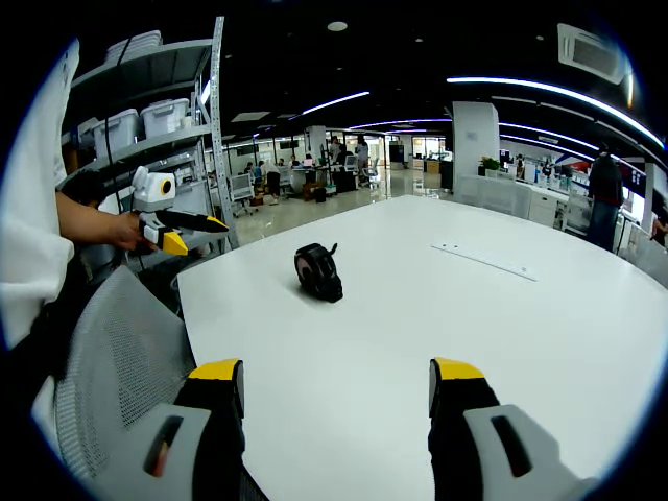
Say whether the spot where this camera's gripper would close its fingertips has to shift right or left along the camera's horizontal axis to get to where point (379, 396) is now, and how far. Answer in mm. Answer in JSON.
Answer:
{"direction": "right", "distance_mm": 42}

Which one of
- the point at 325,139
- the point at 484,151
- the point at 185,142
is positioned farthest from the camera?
the point at 325,139

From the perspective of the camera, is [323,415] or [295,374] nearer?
[323,415]

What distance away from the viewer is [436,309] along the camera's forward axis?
1.085 feet

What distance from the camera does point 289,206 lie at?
14.269 feet

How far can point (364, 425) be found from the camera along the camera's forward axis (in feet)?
0.580

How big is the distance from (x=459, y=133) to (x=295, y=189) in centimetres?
424.3

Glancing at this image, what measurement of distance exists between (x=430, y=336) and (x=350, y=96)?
5.287m

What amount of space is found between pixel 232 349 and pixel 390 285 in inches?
11.75

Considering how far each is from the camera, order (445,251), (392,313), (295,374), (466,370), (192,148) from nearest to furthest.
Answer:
1. (466,370)
2. (295,374)
3. (392,313)
4. (445,251)
5. (192,148)

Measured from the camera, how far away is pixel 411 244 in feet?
1.870

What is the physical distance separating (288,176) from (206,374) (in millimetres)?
5521

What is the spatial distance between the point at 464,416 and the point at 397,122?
6235 mm

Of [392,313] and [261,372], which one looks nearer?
[261,372]

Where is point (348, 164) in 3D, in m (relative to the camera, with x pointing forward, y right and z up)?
(4.851, 0.231, 2.181)

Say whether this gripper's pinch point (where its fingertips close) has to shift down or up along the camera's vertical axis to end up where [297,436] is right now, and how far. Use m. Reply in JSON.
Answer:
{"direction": "down", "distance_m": 0.121}

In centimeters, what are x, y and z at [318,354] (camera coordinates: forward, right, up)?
(27.4, -2.6, -12.9)

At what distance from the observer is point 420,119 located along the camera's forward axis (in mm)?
4658

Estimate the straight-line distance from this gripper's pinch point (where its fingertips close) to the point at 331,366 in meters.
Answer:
0.149

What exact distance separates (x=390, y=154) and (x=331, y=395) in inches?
227.19

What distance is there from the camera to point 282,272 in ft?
1.600

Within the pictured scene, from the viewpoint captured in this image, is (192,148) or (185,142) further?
(192,148)

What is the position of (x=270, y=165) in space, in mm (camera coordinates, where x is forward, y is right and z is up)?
(4885, -1643, 2247)

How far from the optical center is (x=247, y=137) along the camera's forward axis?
4864 mm

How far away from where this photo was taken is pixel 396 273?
0.441 metres

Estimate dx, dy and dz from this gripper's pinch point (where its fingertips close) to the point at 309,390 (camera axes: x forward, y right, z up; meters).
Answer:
(0.096, -0.037, -0.093)

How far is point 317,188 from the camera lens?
4455 mm
